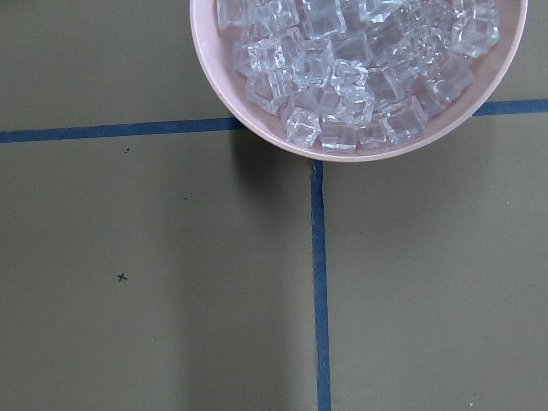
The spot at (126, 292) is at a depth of 39.4 cm.
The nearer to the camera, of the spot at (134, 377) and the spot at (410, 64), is the spot at (410, 64).
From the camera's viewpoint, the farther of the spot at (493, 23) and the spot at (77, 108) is the spot at (77, 108).
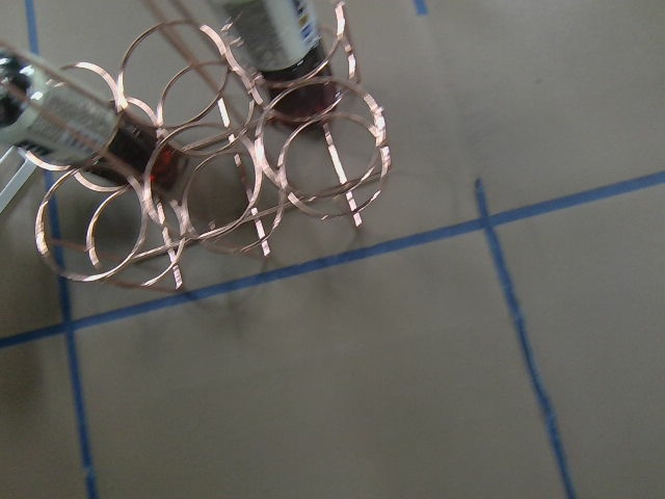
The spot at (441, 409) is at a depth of 39.5 cm.
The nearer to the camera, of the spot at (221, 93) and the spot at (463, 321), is the spot at (463, 321).
